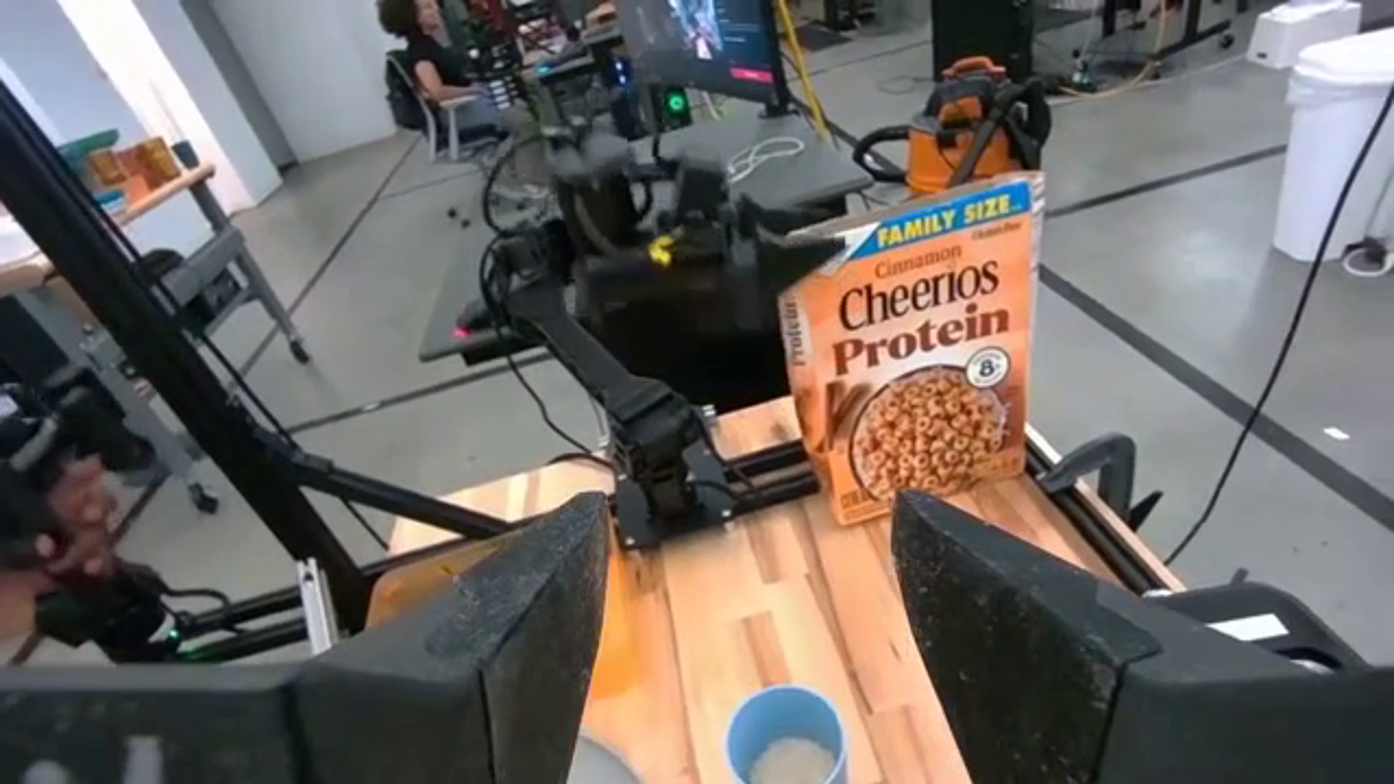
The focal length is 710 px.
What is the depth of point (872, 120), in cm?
392.7
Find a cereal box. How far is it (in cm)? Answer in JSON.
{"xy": [907, 319], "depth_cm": 62.2}
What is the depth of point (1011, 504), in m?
0.697
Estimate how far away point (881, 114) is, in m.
4.000
